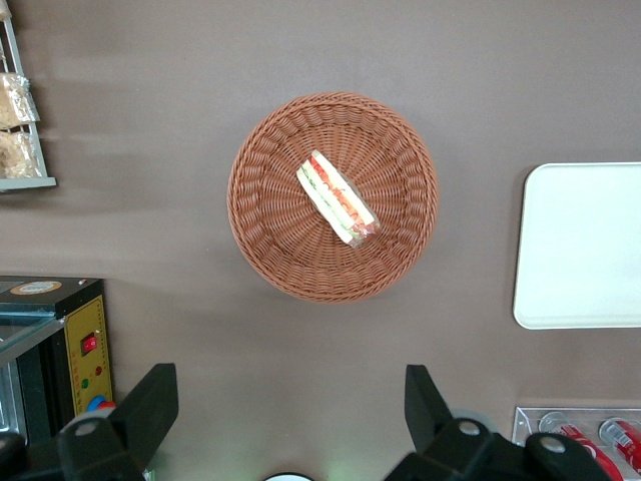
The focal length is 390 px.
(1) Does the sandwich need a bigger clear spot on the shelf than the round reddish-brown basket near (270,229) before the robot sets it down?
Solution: No.
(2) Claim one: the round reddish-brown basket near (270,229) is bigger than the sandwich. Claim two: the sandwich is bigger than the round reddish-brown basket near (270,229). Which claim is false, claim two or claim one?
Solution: Claim two.
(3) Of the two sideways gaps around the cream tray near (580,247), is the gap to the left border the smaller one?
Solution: No.
